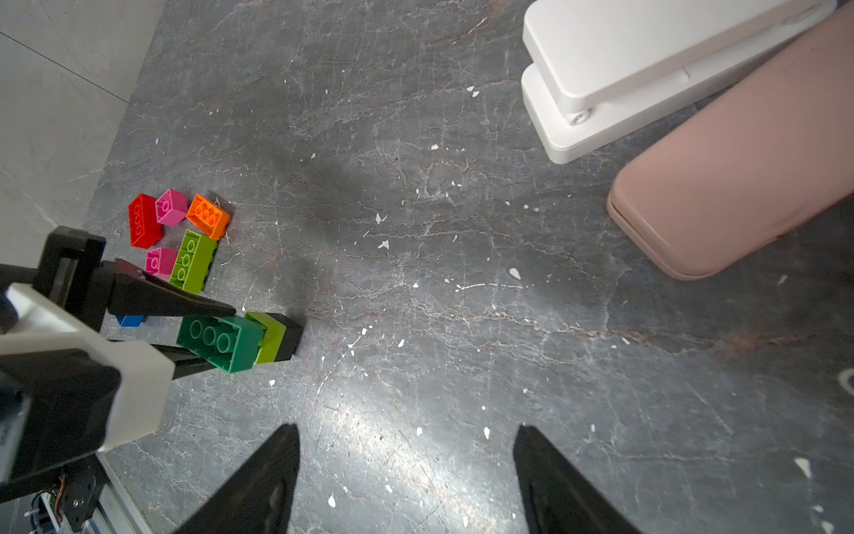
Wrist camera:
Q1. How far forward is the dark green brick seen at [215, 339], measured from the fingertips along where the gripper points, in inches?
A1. Looks like 4.4 in.

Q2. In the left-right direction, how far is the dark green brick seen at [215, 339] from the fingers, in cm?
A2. Probably 14.7 cm left.

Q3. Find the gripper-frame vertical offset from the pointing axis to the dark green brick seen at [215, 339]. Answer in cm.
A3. For the arm to point straight at the dark green brick seen at [215, 339], its up/down shift in gripper coordinates is 5.6 cm down.

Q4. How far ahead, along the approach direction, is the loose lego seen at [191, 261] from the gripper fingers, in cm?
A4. Around 24.0 cm to go.

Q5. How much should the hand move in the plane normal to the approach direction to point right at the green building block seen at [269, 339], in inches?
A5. The gripper should go 4.8 in left and 3.0 in down.

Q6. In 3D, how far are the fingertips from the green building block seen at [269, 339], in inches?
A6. My estimate: 7.9 in.

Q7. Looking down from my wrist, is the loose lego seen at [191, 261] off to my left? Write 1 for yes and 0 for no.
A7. 1

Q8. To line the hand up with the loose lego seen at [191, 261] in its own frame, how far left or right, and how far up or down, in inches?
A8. To center the loose lego seen at [191, 261] on the tool axis, the gripper moves 9.9 in left and 2.3 in down.

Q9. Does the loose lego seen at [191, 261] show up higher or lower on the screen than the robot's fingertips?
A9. The loose lego seen at [191, 261] is higher in the image.

